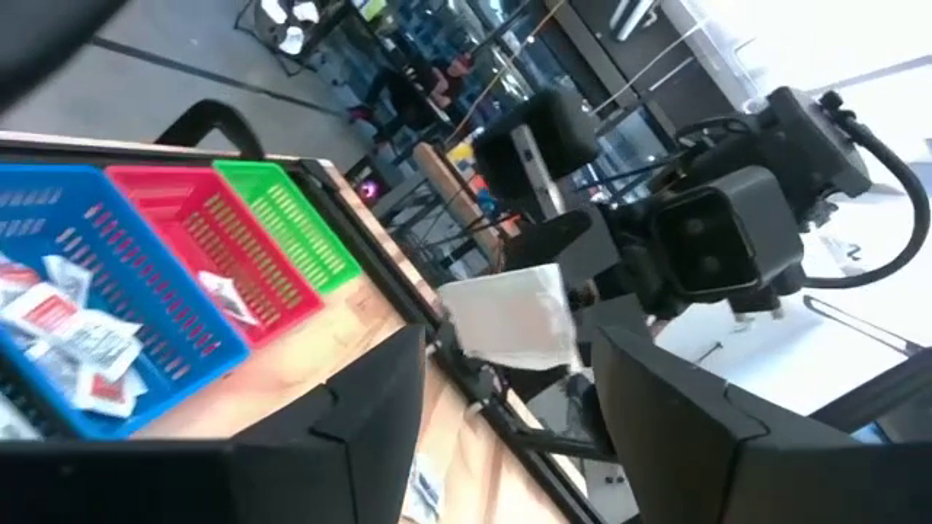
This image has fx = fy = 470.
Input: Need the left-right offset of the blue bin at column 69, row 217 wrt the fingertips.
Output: 260 millimeters left.
